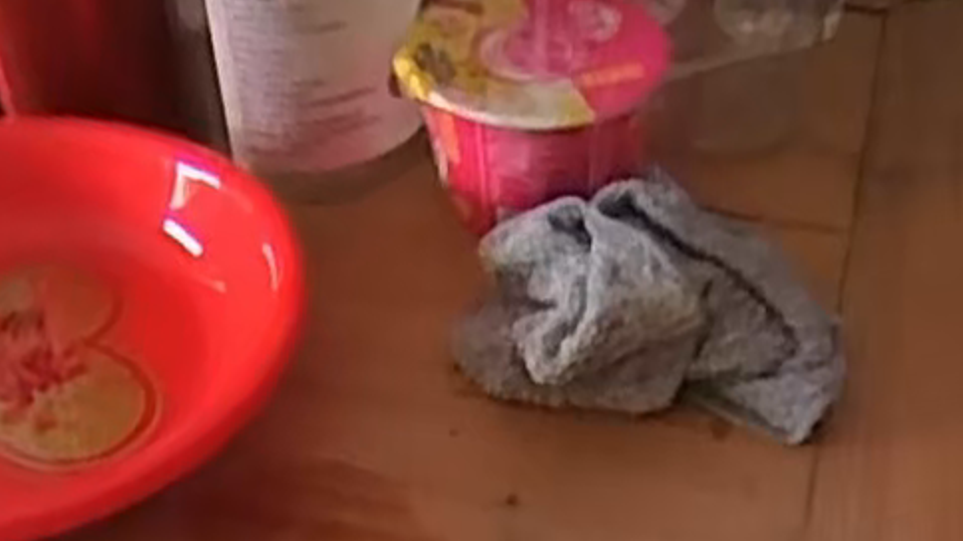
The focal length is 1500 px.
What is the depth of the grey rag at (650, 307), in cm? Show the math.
Edge pixels: (459, 322), (845, 381)
Real size ≈ 13.6 cm
Size in pixels = √((845 − 459)² + (381 − 322)²) = 390 px
Distance = focal length × real size ÷ size in pixels = 1500 × 13.6 ÷ 390 = 52.3 cm
